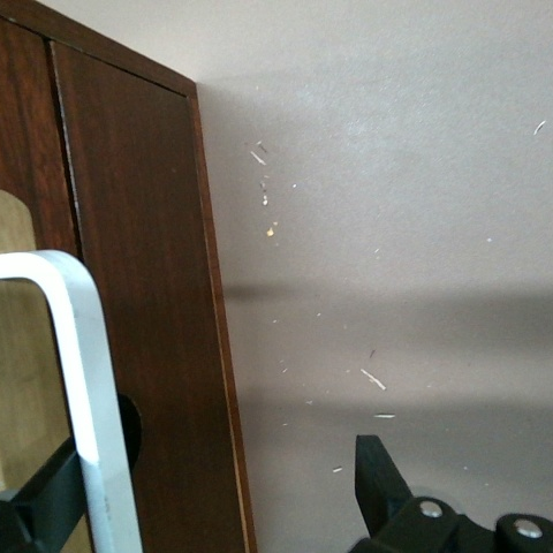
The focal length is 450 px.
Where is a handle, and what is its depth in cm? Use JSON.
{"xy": [55, 271], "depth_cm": 12.7}
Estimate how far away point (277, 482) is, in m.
0.287
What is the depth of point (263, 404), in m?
0.283
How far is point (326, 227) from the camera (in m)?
0.251
